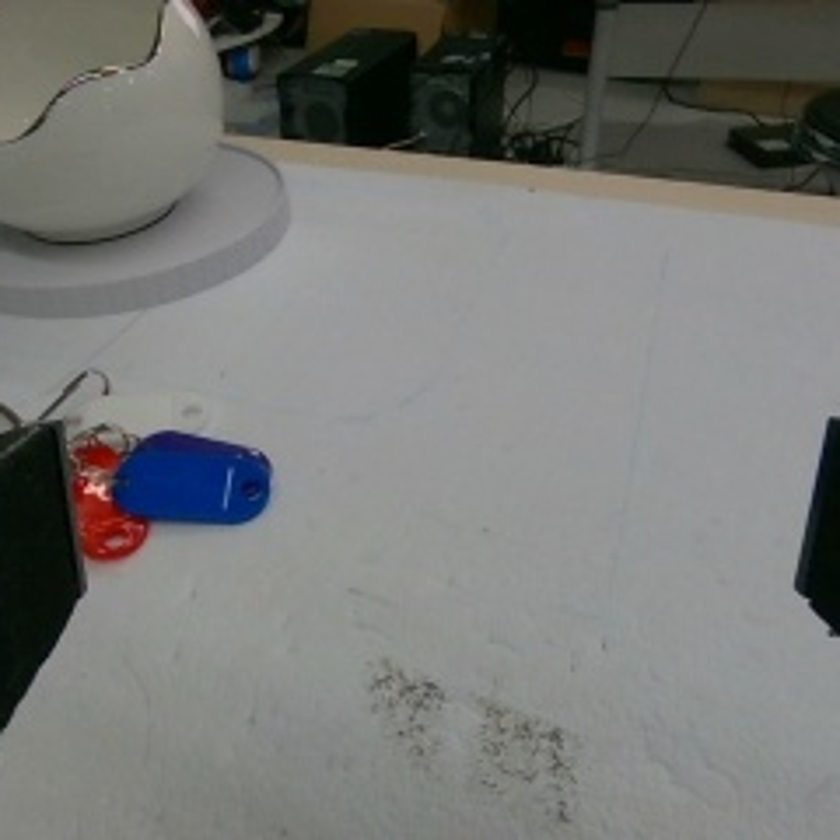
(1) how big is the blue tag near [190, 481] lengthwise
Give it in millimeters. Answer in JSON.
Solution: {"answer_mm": 45}
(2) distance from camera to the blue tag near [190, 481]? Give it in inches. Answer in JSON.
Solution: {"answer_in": 8.9}
